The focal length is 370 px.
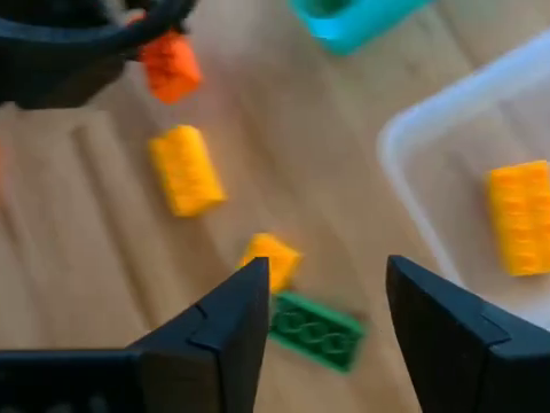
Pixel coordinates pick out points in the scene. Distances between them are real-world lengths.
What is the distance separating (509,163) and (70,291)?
361mm

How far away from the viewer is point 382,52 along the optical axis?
262 millimetres

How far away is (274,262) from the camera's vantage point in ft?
0.842

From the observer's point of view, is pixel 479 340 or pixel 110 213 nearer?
pixel 479 340

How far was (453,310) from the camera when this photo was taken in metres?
0.069

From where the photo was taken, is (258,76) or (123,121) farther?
(123,121)

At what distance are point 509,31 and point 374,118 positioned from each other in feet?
0.340

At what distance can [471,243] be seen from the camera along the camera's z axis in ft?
0.776

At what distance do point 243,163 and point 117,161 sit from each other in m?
0.117

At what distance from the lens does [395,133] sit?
0.256 metres

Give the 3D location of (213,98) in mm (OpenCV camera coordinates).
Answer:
(-49, -87, 302)

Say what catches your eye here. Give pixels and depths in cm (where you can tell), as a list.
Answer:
- green brick [317, 330]: 24.5 cm
- clear bin [473, 149]
- longer yellow brick [187, 170]: 28.1 cm
- small yellow brick [270, 258]

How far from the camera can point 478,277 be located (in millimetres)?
234

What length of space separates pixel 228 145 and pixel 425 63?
0.511 ft

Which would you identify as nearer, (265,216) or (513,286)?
(513,286)

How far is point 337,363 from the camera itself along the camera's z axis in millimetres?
241

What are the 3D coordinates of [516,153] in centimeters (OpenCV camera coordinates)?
(15.6, -3.4, 23.0)

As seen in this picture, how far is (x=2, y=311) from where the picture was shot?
1.170 feet
